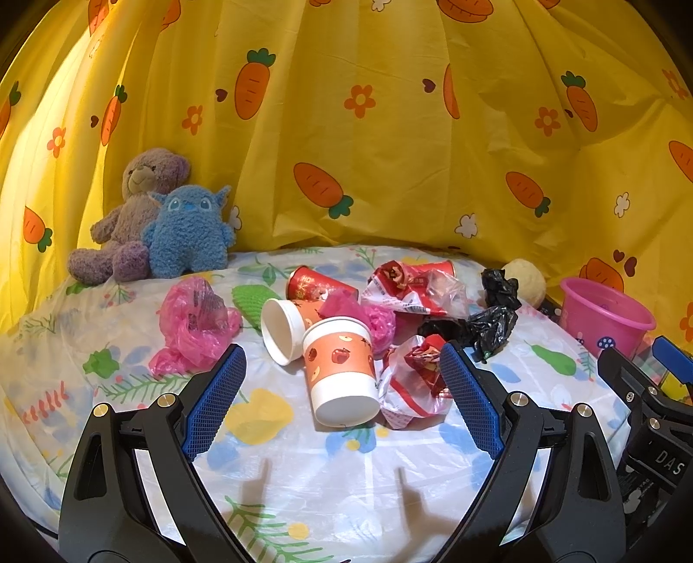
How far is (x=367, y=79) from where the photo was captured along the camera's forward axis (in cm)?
46.7

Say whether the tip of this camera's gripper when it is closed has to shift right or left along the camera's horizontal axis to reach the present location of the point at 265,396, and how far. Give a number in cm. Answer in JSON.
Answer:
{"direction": "left", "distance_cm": 7.3}

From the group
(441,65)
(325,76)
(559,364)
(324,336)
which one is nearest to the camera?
(324,336)

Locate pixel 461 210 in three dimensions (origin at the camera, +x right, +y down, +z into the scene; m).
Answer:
(0.263, -0.145, 0.529)

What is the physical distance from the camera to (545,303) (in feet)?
1.905

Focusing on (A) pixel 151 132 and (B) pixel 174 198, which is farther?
(A) pixel 151 132

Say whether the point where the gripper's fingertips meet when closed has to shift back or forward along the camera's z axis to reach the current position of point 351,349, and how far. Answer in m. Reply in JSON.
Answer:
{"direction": "forward", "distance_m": 0.083}

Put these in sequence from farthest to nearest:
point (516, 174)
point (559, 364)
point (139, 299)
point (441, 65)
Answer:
point (516, 174) > point (441, 65) > point (139, 299) > point (559, 364)

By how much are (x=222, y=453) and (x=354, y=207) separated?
21.89 inches

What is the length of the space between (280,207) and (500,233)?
55.7 cm

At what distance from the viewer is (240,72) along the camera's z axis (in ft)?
1.365

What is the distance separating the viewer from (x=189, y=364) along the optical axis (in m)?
0.237

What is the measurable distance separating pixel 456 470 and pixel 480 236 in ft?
1.777

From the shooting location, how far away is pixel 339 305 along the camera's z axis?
0.264 metres

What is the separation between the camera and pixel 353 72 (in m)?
0.475

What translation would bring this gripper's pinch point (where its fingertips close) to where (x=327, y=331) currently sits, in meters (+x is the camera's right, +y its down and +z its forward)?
(-0.014, 0.014, 0.101)

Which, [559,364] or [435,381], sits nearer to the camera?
[435,381]

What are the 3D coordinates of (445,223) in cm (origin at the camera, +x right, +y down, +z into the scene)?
(22.8, -11.8, 55.1)

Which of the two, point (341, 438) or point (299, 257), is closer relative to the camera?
point (341, 438)

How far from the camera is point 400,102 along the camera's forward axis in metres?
0.448

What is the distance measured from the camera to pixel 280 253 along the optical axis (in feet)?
1.879

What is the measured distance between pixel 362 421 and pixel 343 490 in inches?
2.54

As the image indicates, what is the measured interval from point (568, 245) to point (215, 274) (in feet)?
3.003

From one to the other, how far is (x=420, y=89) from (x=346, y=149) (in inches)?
8.62

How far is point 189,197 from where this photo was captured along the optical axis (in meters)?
0.454

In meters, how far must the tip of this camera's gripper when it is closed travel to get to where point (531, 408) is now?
0.093

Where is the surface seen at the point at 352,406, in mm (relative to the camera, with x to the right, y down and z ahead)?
(7, 100, 186)
